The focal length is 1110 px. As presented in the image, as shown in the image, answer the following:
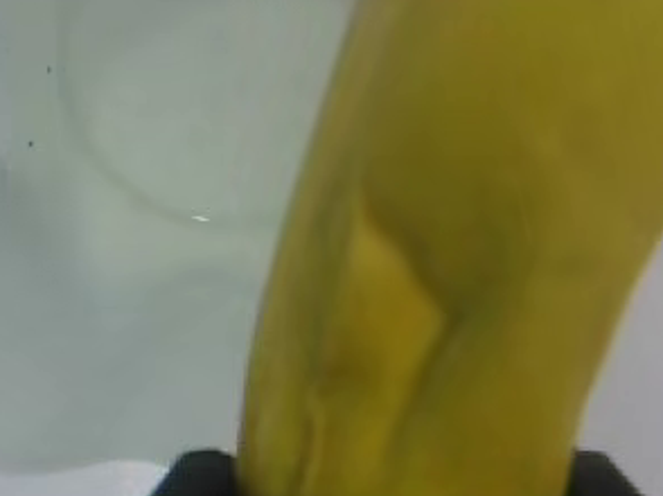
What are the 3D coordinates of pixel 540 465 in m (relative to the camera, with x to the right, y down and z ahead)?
(0.019, 0.020, 0.100)

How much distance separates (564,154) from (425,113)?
0.012 m

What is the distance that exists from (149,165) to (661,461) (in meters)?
0.152

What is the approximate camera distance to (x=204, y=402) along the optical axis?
0.287m

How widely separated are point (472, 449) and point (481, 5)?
1.51 inches

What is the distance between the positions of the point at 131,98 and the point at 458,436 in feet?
0.714

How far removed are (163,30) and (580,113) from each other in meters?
0.224

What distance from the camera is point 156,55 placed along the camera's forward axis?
0.978 ft

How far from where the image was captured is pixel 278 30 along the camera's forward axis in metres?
0.296

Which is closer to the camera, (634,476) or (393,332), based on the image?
(393,332)

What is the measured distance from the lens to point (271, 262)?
288 millimetres

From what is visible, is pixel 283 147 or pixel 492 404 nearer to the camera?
pixel 492 404

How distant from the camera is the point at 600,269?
9.5 cm

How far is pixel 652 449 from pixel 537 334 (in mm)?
197

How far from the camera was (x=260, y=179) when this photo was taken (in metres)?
0.291

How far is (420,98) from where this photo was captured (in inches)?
3.59

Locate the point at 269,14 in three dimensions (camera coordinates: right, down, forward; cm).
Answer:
(-1.7, -6.2, 29.7)

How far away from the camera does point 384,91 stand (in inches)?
3.68

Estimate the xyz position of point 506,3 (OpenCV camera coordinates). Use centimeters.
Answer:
(1.4, -2.0, 8.8)

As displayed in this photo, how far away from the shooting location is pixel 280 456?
0.101 meters
